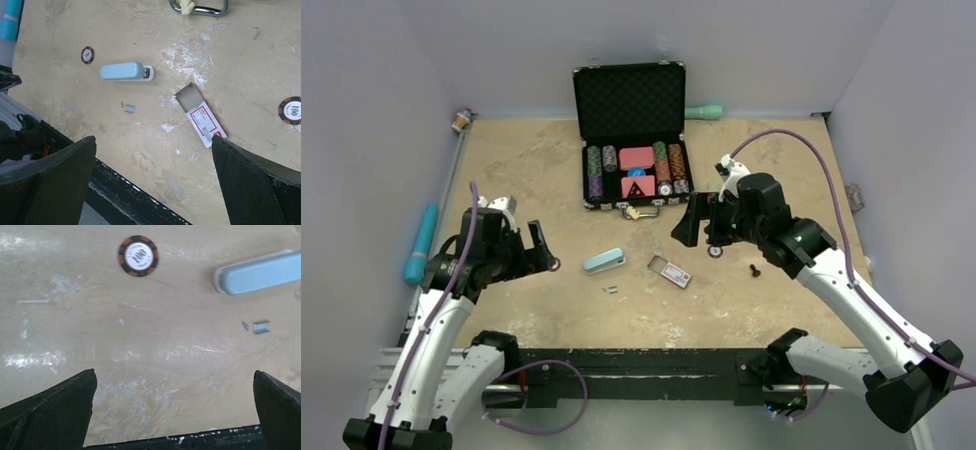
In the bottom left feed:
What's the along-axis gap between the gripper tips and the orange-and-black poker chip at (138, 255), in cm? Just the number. 15.0
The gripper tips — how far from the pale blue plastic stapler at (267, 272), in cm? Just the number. 16.8
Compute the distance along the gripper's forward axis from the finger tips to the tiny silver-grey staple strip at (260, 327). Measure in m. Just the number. 0.145
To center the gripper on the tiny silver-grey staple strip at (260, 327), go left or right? right
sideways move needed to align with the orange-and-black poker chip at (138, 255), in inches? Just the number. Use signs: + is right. -1.6
